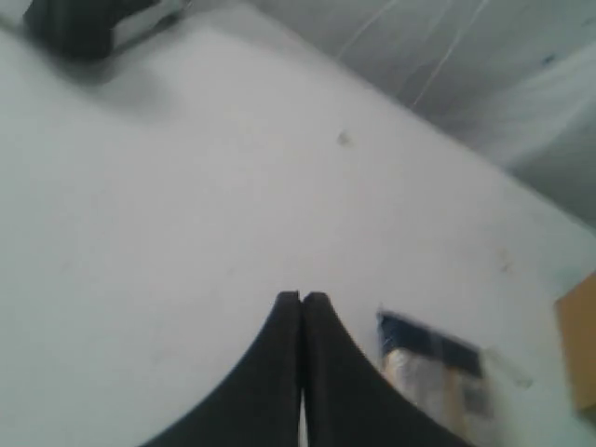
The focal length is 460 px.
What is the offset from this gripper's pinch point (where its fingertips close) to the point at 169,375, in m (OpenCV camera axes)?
(-0.072, 0.063, 0.135)

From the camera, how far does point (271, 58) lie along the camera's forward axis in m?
0.592

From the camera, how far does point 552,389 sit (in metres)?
0.411

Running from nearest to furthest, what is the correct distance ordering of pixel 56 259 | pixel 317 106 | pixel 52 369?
pixel 52 369, pixel 56 259, pixel 317 106

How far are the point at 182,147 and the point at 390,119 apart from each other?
1.128 ft

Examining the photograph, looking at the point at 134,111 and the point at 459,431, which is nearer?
the point at 459,431

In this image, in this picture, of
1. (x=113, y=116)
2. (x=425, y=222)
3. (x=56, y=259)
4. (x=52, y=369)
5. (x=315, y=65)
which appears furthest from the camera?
(x=315, y=65)

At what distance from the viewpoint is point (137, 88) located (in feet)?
1.370

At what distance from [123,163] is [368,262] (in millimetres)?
220

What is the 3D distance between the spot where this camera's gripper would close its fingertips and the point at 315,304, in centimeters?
1.6

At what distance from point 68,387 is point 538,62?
0.738 metres

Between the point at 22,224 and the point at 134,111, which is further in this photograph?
the point at 134,111

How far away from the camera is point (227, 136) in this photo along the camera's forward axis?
435 millimetres

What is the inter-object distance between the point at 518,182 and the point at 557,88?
0.154m

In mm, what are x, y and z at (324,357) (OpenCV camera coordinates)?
(5, 28, 84)

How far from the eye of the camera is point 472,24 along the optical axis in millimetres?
700

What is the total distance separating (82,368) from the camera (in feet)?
0.772

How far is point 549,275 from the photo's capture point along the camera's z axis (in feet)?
1.832

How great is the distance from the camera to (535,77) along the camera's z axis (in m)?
0.715

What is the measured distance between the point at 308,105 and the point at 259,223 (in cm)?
22.7

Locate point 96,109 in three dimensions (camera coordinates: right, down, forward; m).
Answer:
(-0.162, -0.075, 0.373)

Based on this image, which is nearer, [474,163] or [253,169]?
[253,169]

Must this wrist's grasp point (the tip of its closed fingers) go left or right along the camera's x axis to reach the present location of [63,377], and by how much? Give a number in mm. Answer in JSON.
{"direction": "left", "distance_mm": 117}

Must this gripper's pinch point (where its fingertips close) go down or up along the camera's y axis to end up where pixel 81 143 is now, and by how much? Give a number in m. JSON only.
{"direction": "up", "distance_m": 0.075}

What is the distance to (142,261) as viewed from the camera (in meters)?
0.296

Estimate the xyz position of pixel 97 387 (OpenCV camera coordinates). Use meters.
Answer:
(-0.100, 0.093, 0.232)

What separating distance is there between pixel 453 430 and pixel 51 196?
0.297 metres
